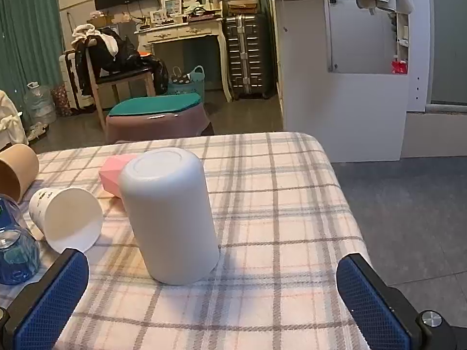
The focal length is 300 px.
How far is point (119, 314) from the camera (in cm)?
21.8
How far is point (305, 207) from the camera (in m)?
0.314
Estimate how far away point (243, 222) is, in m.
0.309
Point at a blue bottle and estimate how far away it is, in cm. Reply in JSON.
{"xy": [8, 248], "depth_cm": 23.5}
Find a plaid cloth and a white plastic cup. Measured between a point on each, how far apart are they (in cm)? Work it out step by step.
Plaid cloth: pixel (263, 333), depth ≈ 19.1 cm
White plastic cup: pixel (164, 193), depth ≈ 20.8 cm
Offset across the image ≈ 12.5 cm
Depth offset = 20.8 - 19.1 = 1.7 cm
Total distance = √(offset across the image² + depth offset²) = √(12.5² + 1.7²) = 12.6 cm
